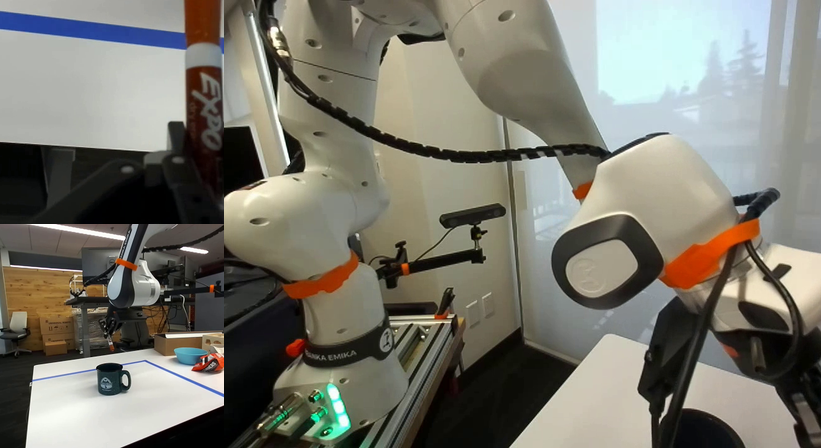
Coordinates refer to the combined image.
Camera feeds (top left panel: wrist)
Q: What depth would a depth sensor at the camera report for point (3, 122) in cm?
A: 51.5 cm.
Q: What depth would a depth sensor at the camera report for the marker seen at (204, 86) in cm?
A: 15.0 cm.
Q: What depth would a depth sensor at the camera report for point (191, 208) in cm?
A: 9.2 cm.
Q: What depth would a depth sensor at the camera report for point (115, 177) in cm?
A: 11.4 cm.
Q: What depth would a depth sensor at the camera report for point (112, 33) in cm?
A: 36.3 cm.
Q: What depth would a depth sensor at the camera report for point (46, 10) in cm?
A: 34.3 cm.
